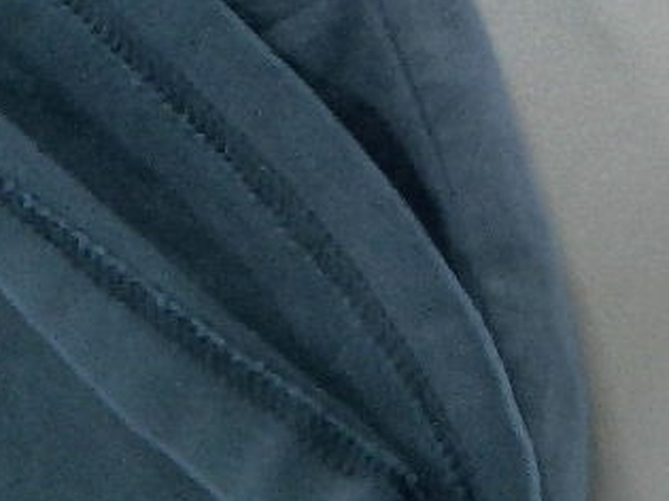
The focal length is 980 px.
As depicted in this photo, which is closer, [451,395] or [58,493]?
[451,395]

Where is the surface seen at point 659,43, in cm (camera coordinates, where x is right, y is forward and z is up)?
(5.7, 16.8, 3.7)

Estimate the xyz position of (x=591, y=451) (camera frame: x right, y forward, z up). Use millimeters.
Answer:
(45, 172, -35)

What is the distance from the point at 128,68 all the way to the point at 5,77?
0.94 inches

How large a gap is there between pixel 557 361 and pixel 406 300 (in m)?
0.03

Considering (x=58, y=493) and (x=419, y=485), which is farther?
(x=58, y=493)

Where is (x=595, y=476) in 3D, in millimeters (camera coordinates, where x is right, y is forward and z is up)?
(46, 172, -40)

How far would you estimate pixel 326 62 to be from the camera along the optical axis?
168mm

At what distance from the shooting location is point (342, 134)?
6.50 inches

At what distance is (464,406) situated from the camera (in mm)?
162

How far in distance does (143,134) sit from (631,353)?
3.69 inches

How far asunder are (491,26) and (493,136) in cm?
2.2

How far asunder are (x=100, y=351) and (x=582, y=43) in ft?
0.33

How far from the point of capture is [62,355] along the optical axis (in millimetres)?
182

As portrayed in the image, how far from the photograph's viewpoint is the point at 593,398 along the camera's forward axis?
0.17 metres

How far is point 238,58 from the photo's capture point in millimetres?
167

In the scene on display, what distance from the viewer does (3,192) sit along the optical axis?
17.9cm

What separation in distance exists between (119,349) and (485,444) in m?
0.07

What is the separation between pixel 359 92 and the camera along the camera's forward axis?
0.550 ft

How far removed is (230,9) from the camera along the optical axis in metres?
0.17
